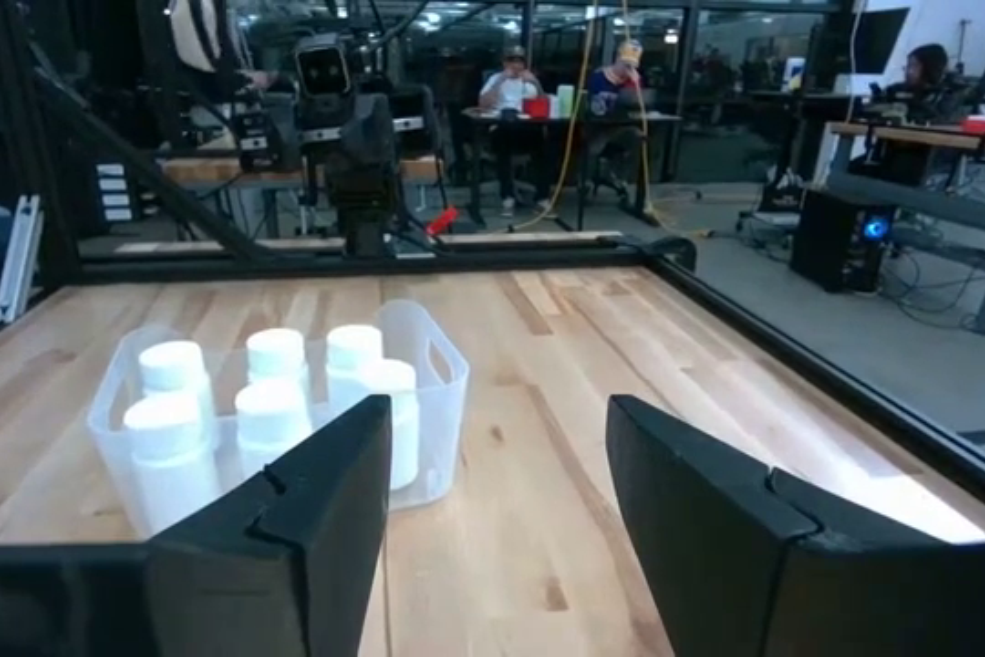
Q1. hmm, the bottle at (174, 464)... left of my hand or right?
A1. left

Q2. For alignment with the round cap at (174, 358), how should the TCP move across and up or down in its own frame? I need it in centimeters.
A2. left by 15.0, then down by 6.1

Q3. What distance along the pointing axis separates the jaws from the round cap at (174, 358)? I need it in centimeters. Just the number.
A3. 17.3

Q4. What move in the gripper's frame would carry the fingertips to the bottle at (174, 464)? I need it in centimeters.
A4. left by 14.5, then down by 10.4, then forward by 14.5

